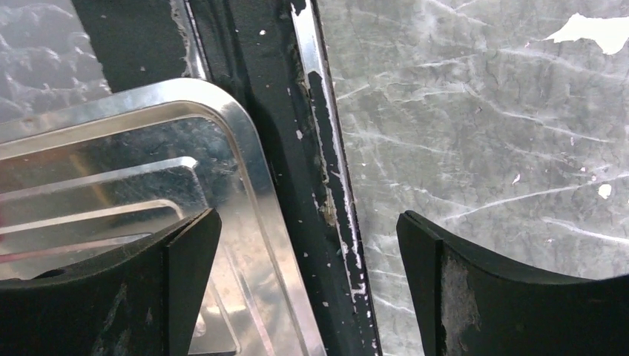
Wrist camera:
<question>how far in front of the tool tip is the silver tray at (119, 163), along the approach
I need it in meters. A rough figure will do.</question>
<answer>0.04</answer>
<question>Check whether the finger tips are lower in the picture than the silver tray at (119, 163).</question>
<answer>yes</answer>
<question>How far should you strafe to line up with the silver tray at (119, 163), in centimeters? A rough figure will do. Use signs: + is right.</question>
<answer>-11</answer>
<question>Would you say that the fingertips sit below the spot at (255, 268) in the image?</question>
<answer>no</answer>
